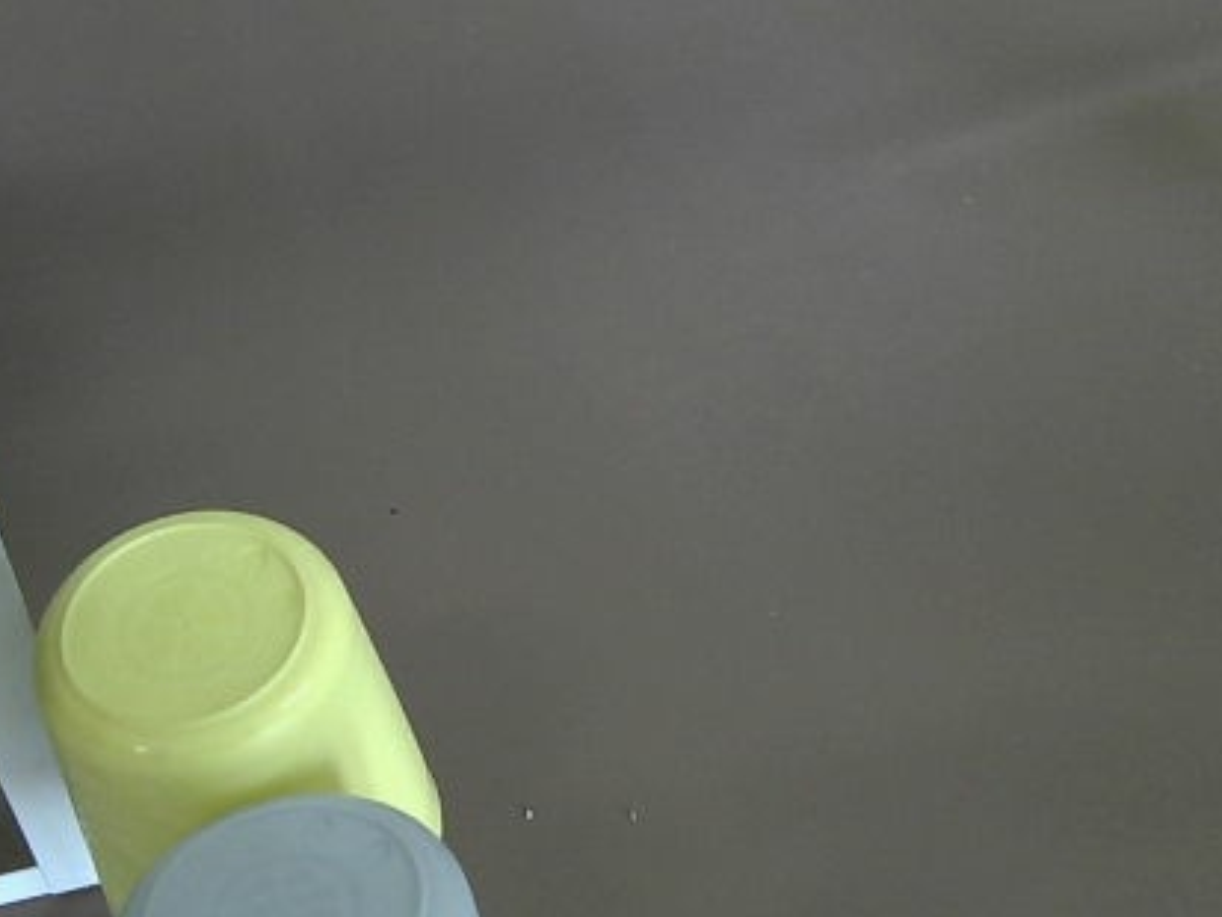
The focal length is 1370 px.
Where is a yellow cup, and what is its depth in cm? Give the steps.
Position in the image: (211, 675)
Opposite edges: (61, 757), (375, 650)
Size in the image = √((375 - 61)² + (757 - 650)²) = 332 px
Physical size ≈ 5.8 cm
Depth = focal length × physical size / size in the image = 1370 × 5.8 / 332 = 23.9 cm
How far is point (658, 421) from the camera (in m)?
0.491
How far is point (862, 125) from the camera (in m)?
0.600
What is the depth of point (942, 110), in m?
0.608
